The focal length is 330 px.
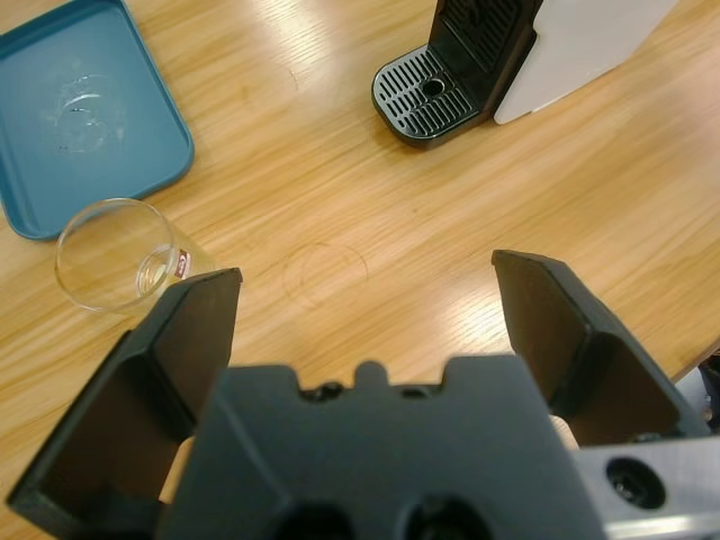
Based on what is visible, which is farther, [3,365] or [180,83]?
[180,83]

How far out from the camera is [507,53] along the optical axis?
9.49 inches

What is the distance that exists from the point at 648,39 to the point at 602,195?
21.1 centimetres

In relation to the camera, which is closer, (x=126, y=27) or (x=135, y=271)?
(x=135, y=271)

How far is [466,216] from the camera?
0.308 meters

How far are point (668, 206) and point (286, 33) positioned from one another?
416mm

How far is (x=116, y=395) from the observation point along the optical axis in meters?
0.068

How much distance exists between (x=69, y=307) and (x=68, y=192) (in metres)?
0.105

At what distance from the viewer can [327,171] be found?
12.26 inches

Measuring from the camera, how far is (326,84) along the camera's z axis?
328mm

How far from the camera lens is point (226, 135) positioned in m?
0.314

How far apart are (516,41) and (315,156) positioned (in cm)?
18.1

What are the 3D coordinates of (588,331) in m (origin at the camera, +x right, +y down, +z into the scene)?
(0.049, 0.009, 0.074)

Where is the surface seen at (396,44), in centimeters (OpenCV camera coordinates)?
(3.0, -25.3, 34.0)

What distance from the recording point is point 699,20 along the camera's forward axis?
0.366m

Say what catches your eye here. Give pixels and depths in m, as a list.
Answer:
- tumbler [116,254]: 0.290 m

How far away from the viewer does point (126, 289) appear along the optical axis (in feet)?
0.934
